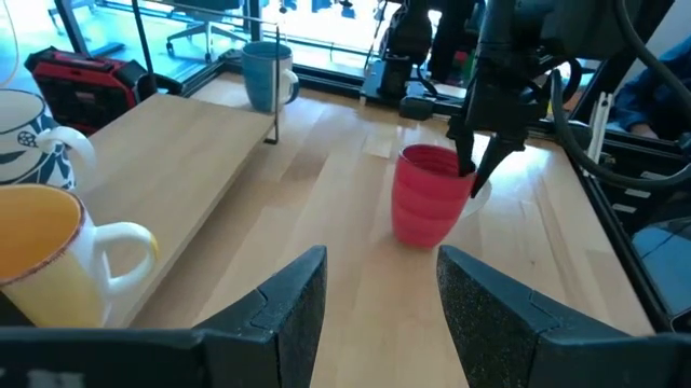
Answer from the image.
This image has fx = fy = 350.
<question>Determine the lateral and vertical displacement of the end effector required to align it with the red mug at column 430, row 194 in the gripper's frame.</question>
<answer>76 millimetres right, 69 millimetres down</answer>
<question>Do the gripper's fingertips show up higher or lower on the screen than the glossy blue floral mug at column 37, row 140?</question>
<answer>lower</answer>
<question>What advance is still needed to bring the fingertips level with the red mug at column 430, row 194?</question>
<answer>about 256 millimetres</answer>
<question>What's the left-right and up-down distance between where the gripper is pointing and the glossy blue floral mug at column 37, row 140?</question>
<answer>258 millimetres left, 4 millimetres up</answer>
